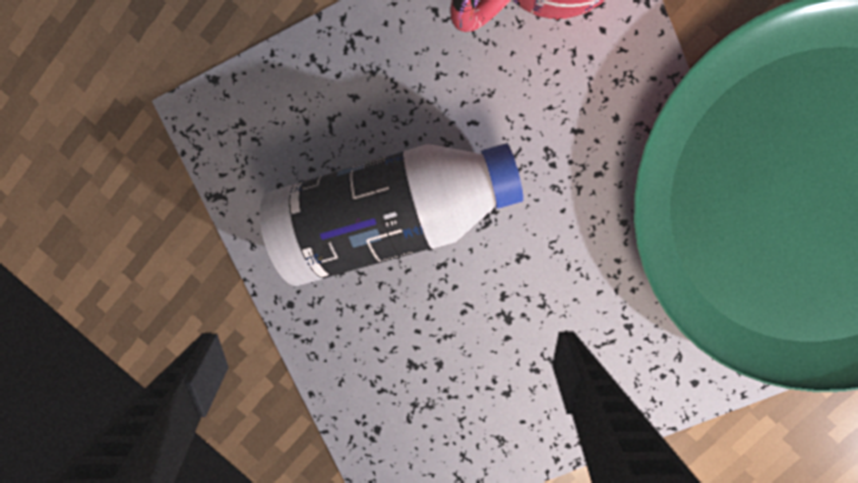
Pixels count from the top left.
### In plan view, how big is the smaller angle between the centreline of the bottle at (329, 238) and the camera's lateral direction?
16 deg

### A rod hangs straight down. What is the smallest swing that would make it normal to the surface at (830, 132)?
0 deg

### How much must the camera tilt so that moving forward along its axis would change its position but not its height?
82 deg

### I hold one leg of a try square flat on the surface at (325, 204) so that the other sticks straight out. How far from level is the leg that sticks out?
66 deg

